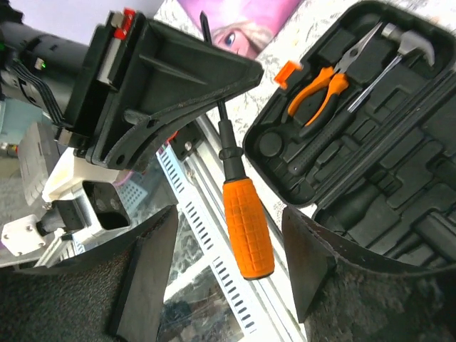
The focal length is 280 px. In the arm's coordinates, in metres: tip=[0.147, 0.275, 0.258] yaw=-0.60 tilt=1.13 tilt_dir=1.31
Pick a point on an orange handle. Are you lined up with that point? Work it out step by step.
Orange handle: at (246, 219)
Going straight down, the gripper lands at: (259, 209)
Offset right in the image ≈ -0.007 m
Offset up in the image ≈ -0.006 m
Image right, in the arm's axes = (cos(yaw), sin(yaw)) = (cos(-0.60), sin(-0.60)) = (0.825, -0.565)
Image up, in the arm's axes = (-sin(yaw), cos(yaw)) = (0.565, 0.825)
Move = offset right × image right + offset up × image up = -0.007 × (0.825, -0.565) + (-0.006) × (0.565, 0.825) = (-0.009, -0.001) m
New position = tip + move = (0.147, 0.275) + (-0.009, -0.001) = (0.138, 0.274) m
Distance to move = √((-0.009)² + (-0.001)²) = 0.009 m
Lined up (within 0.02 m)? 0.009 < 0.02, so yes
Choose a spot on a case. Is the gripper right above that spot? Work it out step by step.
Case: at (380, 183)
Going straight down, the gripper lands at: (259, 209)
Offset right in the image ≈ 0.042 m
Offset up in the image ≈ 0.032 m
Image right, in the arm's axes = (cos(yaw), sin(yaw)) = (cos(-0.60), sin(-0.60)) = (0.825, -0.565)
Image up, in the arm's axes = (-sin(yaw), cos(yaw)) = (0.565, 0.825)
Move = offset right × image right + offset up × image up = 0.042 × (0.825, -0.565) + 0.032 × (0.565, 0.825) = (0.053, 0.003) m
New position = tip + move = (0.147, 0.275) + (0.053, 0.003) = (0.200, 0.278) m
Distance to move = √(0.053² + 0.003²) = 0.053 m
Lined up (within 0.02 m)? 0.053 ≥ 0.02, so no
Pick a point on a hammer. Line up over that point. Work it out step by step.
Hammer: at (410, 42)
Going straight down, the gripper lands at: (259, 209)
Offset right in the image ≈ 0.087 m
Offset up in the image ≈ 0.185 m
Image right, in the arm's axes = (cos(yaw), sin(yaw)) = (cos(-0.60), sin(-0.60)) = (0.825, -0.565)
Image up, in the arm's axes = (-sin(yaw), cos(yaw)) = (0.565, 0.825)
Move = offset right × image right + offset up × image up = 0.087 × (0.825, -0.565) + 0.185 × (0.565, 0.825) = (0.176, 0.103) m
New position = tip + move = (0.147, 0.275) + (0.176, 0.103) = (0.323, 0.378) m
Distance to move = √(0.176² + 0.103²) = 0.204 m
Lined up to begin with (within 0.02 m)? 0.204 ≥ 0.02, so no
